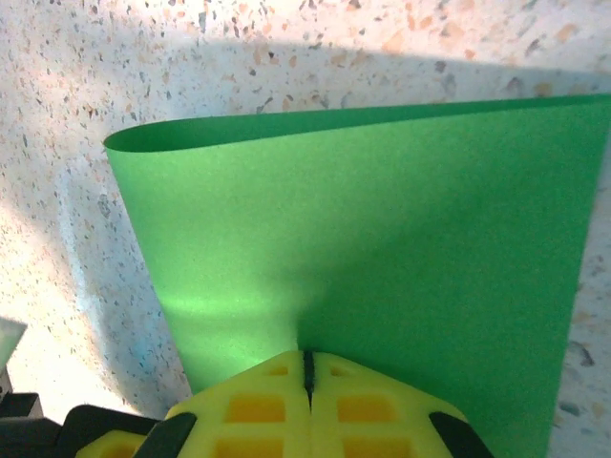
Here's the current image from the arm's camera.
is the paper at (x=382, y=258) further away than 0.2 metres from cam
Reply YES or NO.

NO.

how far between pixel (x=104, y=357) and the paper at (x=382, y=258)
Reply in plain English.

0.154 metres or so.

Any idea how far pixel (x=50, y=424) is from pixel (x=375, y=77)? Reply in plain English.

Just about 0.131 metres.

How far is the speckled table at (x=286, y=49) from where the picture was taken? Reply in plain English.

It's 0.077 metres away.

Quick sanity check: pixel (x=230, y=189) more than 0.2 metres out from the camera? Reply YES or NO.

NO.

